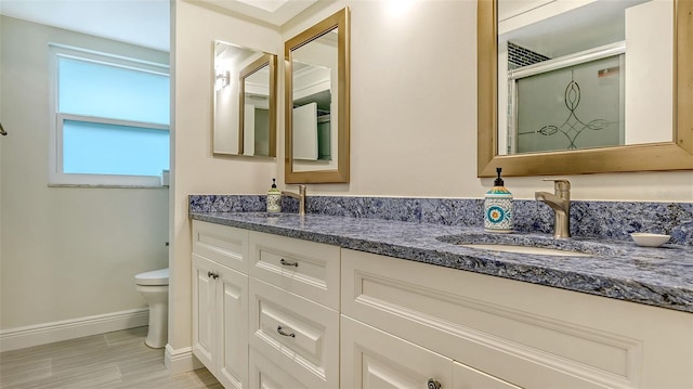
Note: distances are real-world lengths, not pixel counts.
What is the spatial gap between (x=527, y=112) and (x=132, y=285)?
9.48 ft

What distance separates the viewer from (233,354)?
1.63 m

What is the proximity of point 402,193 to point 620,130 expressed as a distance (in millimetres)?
819

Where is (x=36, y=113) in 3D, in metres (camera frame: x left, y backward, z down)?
(2.07, -2.53, -0.54)

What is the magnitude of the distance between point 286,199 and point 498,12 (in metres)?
1.55

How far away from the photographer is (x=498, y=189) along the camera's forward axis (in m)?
1.22

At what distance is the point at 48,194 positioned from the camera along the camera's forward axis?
101 inches

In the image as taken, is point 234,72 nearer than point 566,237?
No

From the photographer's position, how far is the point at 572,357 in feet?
1.97

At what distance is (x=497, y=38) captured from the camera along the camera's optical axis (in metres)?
1.32

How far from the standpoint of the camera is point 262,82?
2.41m

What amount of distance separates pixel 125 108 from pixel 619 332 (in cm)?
330

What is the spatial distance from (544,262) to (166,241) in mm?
2950

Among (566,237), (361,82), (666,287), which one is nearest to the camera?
(666,287)

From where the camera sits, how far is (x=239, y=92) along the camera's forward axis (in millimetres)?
2326

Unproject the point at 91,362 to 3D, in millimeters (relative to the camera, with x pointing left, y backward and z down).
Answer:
(1508, -2238, 993)

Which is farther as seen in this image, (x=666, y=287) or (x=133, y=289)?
(x=133, y=289)

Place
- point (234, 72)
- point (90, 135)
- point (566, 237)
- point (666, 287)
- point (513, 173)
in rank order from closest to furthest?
point (666, 287), point (566, 237), point (513, 173), point (234, 72), point (90, 135)

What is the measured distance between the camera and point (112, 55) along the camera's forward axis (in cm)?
284

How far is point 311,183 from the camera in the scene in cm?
219

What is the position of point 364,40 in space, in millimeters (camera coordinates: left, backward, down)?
(-88, -1863, -757)

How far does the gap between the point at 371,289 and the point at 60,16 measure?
282 centimetres

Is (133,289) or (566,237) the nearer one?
(566,237)
